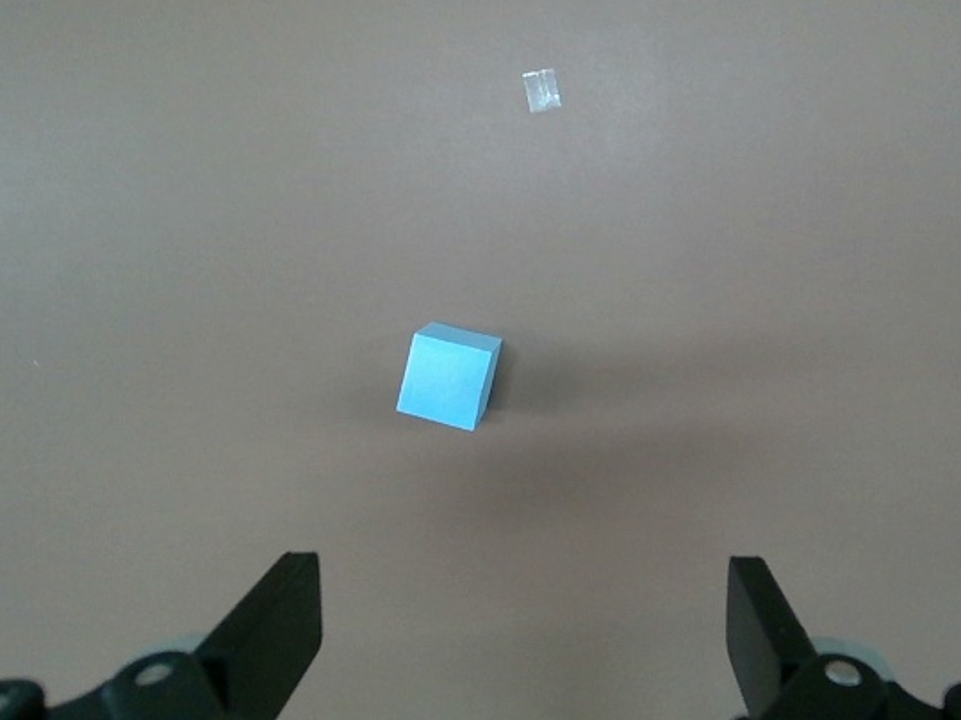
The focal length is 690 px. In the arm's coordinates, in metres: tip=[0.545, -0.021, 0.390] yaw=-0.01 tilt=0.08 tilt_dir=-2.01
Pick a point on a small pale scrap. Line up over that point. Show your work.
Small pale scrap: at (542, 90)
Spot straight below the gripper: (574, 307)
Offset right in the image ≈ -0.022 m
Offset up in the image ≈ 0.170 m
Image right, in the arm's axes = (cos(yaw), sin(yaw)) = (cos(-0.01), sin(-0.01)) = (1.000, -0.010)
Image up, in the arm's axes = (-sin(yaw), cos(yaw)) = (0.010, 1.000)
Move = offset right × image right + offset up × image up = -0.022 × (1.000, -0.010) + 0.170 × (0.010, 1.000) = (-0.020, 0.170) m
New position = tip + move = (0.545, -0.021) + (-0.020, 0.170) = (0.525, 0.149) m
Length of the move = √((-0.020)² + 0.170²) = 0.171 m
Lined up before moving (within 0.02 m)? 0.171 ≥ 0.02, so no
